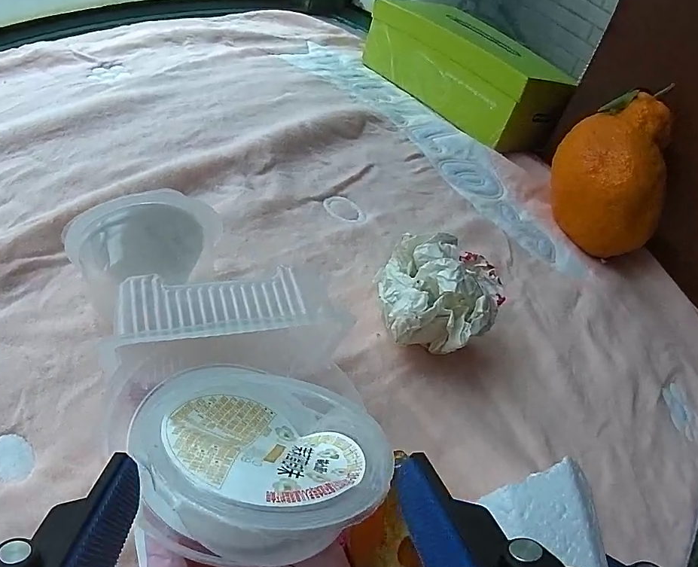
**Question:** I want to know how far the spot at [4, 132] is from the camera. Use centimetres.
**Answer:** 26.1 centimetres

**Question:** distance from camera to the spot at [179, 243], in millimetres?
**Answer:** 178 millimetres

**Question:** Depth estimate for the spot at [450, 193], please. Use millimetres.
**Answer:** 353 millimetres

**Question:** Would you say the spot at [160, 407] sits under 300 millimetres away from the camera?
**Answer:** yes

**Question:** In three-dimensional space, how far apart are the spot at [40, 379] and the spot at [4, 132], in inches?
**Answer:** 8.8 inches

